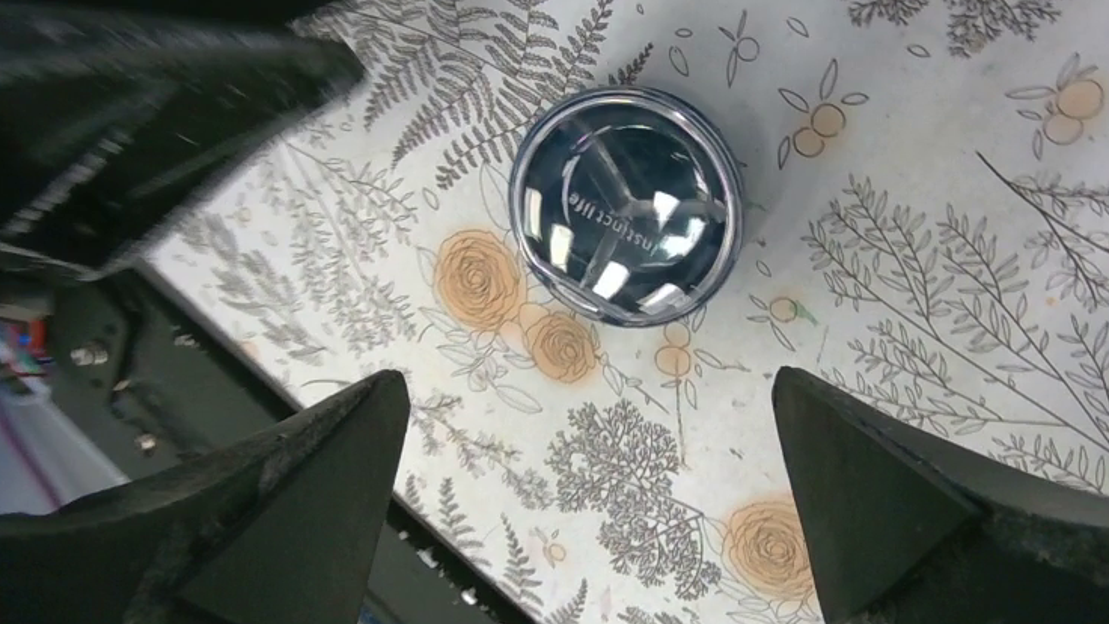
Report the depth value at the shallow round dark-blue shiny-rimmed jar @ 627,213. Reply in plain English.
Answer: Relative to the camera, the shallow round dark-blue shiny-rimmed jar @ 627,213 sits at a depth of 178 millimetres.
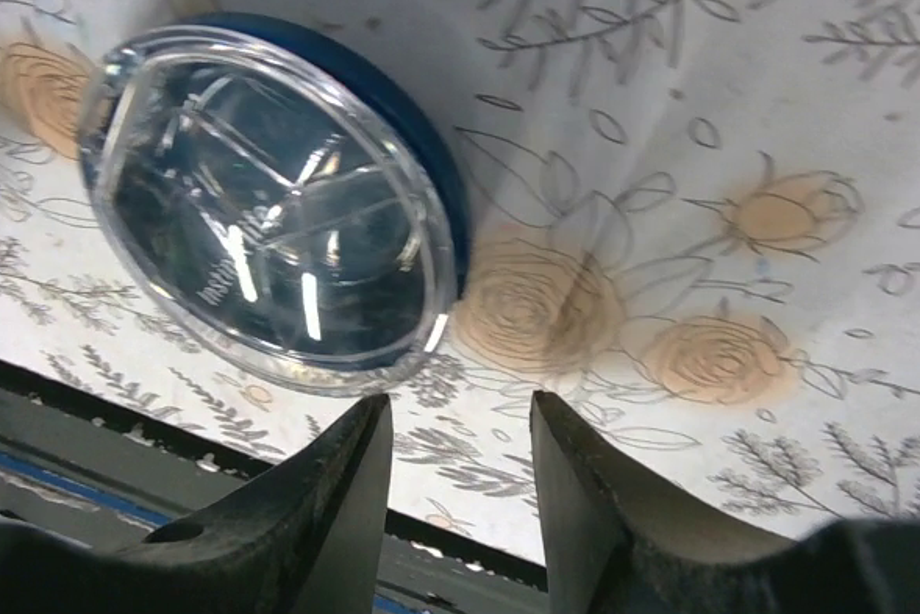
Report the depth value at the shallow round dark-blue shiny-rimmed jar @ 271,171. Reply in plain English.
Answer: Relative to the camera, the shallow round dark-blue shiny-rimmed jar @ 271,171 sits at a depth of 122 millimetres.
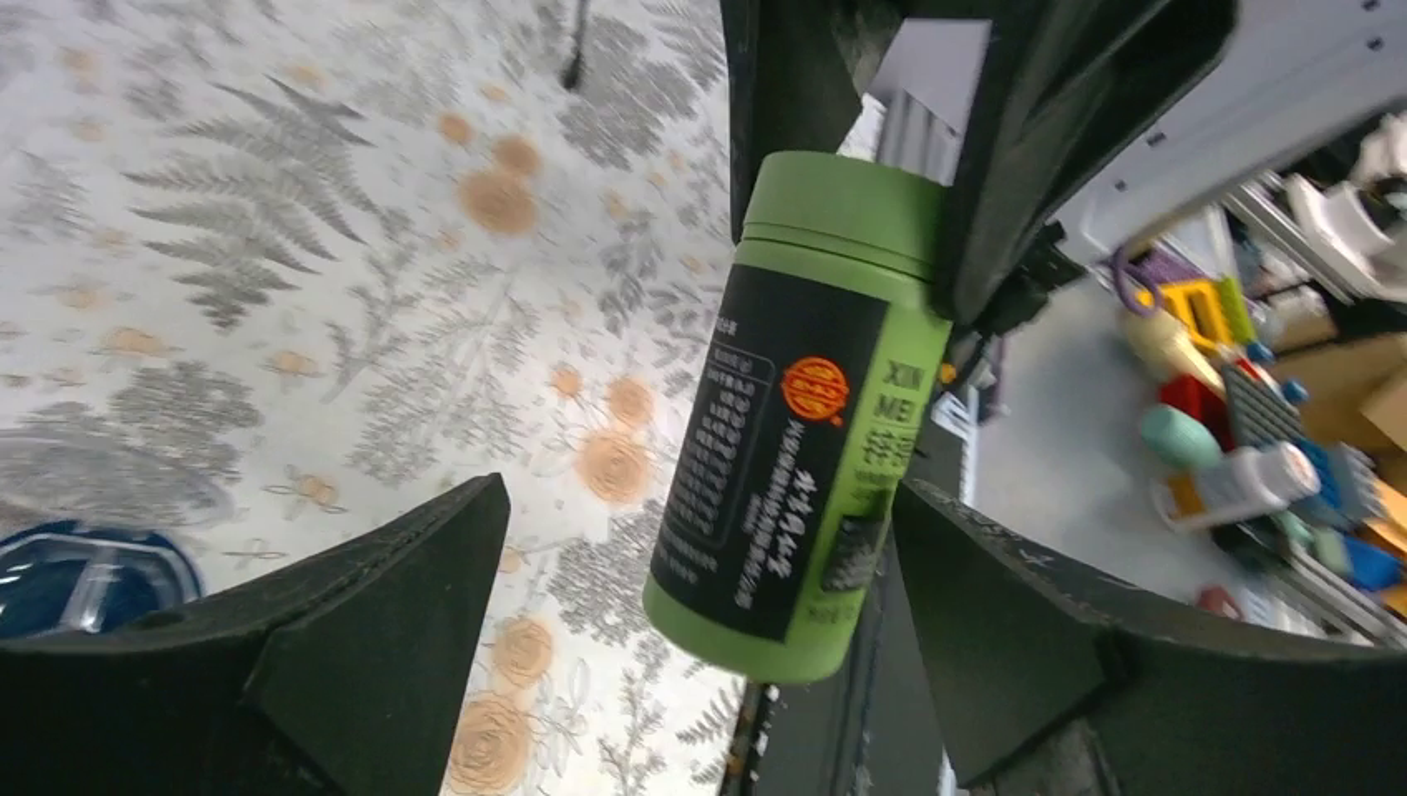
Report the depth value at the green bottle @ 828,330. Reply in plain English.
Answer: Relative to the camera, the green bottle @ 828,330 sits at a depth of 137 millimetres.
